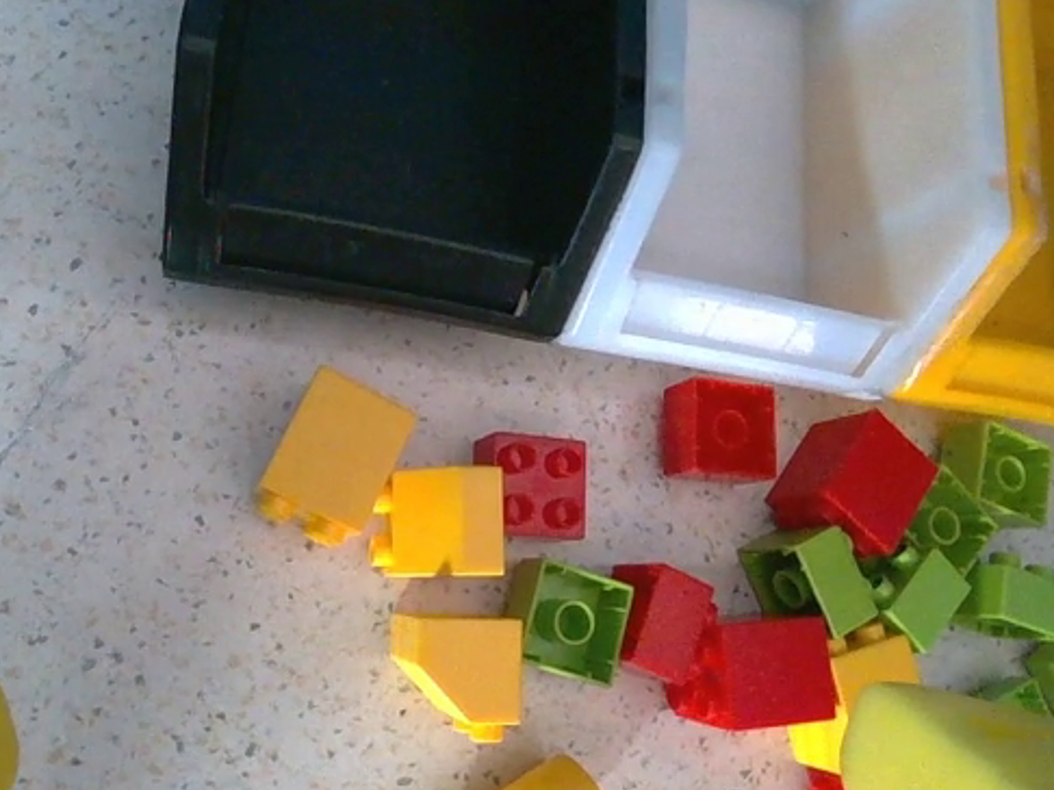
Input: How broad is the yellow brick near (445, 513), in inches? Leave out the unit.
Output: 1.3
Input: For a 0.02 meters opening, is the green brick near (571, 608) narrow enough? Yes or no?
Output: No.
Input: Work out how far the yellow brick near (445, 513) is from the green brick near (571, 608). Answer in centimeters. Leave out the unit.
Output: 5.3
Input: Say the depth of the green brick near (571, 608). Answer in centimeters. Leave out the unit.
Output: 26.0
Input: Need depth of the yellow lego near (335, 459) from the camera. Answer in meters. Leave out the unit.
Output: 0.236
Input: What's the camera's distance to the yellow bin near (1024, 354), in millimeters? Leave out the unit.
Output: 294
